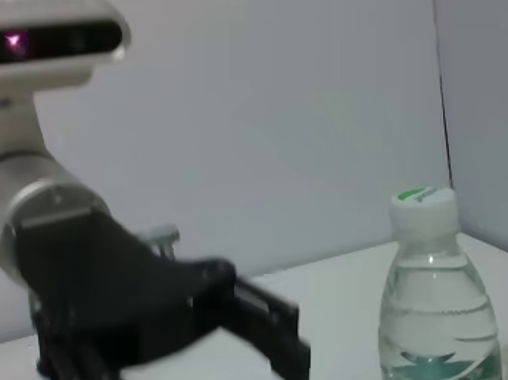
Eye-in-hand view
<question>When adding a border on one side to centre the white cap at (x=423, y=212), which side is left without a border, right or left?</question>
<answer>left</answer>
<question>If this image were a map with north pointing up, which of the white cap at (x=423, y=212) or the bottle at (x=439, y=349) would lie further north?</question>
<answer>the white cap</answer>
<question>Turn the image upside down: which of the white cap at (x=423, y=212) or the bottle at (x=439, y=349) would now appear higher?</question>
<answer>the bottle</answer>
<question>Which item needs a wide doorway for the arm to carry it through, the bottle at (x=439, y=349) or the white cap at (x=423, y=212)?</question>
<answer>the bottle</answer>
